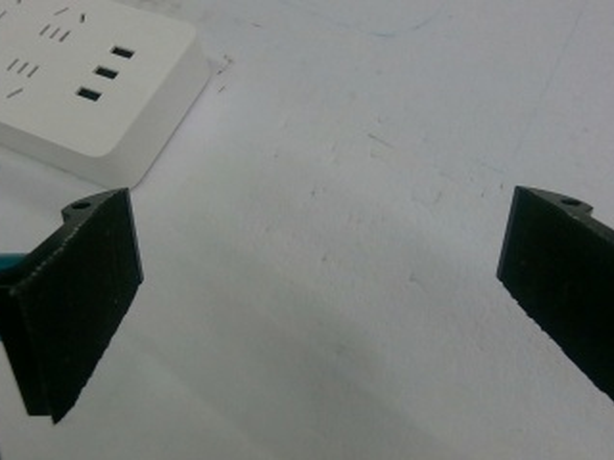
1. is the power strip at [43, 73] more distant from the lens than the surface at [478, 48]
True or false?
false
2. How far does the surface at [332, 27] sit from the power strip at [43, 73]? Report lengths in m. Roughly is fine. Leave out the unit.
0.15
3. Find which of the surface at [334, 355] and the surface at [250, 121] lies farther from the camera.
surface at [250, 121]
